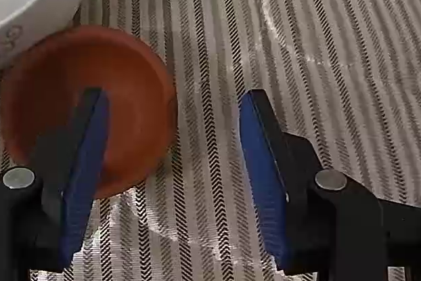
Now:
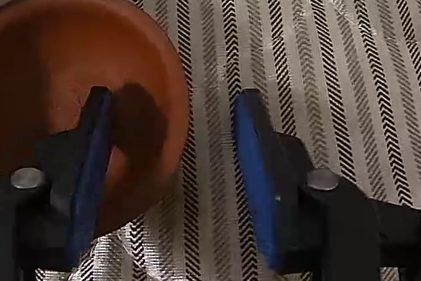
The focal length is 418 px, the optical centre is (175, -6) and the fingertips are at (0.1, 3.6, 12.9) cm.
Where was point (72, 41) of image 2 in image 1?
[97, 69]
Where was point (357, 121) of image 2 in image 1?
[295, 126]
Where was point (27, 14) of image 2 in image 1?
[65, 46]
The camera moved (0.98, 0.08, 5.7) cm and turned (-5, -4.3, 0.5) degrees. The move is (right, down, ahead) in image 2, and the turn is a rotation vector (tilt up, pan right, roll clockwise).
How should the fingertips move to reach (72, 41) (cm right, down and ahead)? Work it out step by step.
In image 1: (97, 69)
Lens distortion: small
Without the rotation = (97, 69) rotated by (5, 4.3, -0.5) degrees = (130, 32)
Shift in x = 130 - 72 = 58 px
Pixels from centre = 130 - 175 = -45 px
Depth = (focal length * move right - pixels from centre * move ahead) / shift = (418 * 0.98 - (-45) * 5.7) / 58 = (409.64 - (-256.5)) / 58 = 666.14 / 58 = 11.5 cm
Right of the camera = (x - centre x) * depth / focal length = (72 - 175) * 11.5 / 418 = -2.8 cm
Down from the camera = (y - centre y) * depth / focal length = (41 - (-6)) * 11.5 / 418 = 1.3 cm
Offset = (right, down, depth) - fingertips = (-2.8, 1.3, 11.5) - (0.1, 3.6, 12.9) = (-2.9, -2.3, -1.4) cm
Would closing now pinch that exact spot? no
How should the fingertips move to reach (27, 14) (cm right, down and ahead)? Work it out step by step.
In image 1: (65, 46)
Lens distortion: small
Without the rotation = (65, 46) rotated by (5, 4.3, -0.5) degrees = (99, 9)
Shift in x = 99 - 27 = 72 px
Pixels from centre = 99 - 175 = -76 px
Depth = (focal length * move right - pixels from centre * move ahead) / shift = (418 * 0.98 - (-76) * 5.7) / 72 = (409.64 - (-433.2)) / 72 = 842.84 / 72 = 11.7 cm
Right of the camera: about -4.3 cm
Down from the camera: about 0.6 cm
Offset = (right, down, depth) - fingertips = (-4.3, 0.6, 11.7) - (0.1, 3.6, 12.9) = (-4.4, -3.0, -1.2) cm
Would closing now pinch that exact spot? no
